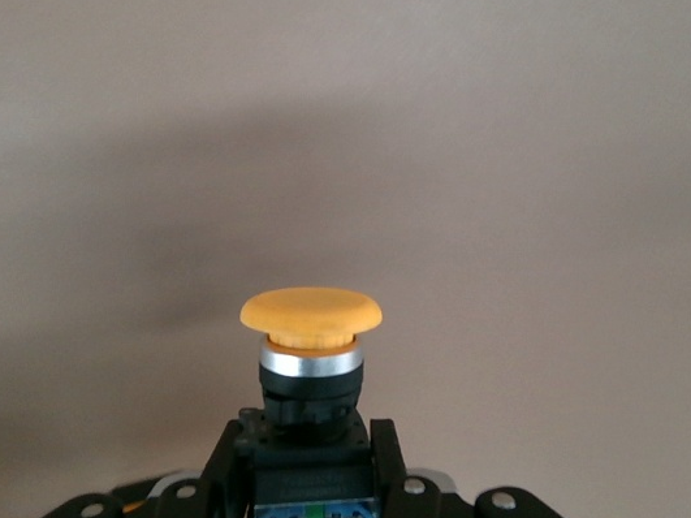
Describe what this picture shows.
A yellow-orange mushroom-shaped knob with a silver ring sits on a black mechanical assembly with arms on both sides, in front of a plain, blurry greyish-beige surface.
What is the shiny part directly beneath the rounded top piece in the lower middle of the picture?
A silver ring
Which is at a greater distance from the camera, the orange cap at (310, 311) or pixel (112, 497)?
orange cap at (310, 311)
dist the orange cap at (310, 311) to pixel (247, 249)? Measure in cm. Number only.
26.9
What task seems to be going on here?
No clear task; gripper facing a blank surface
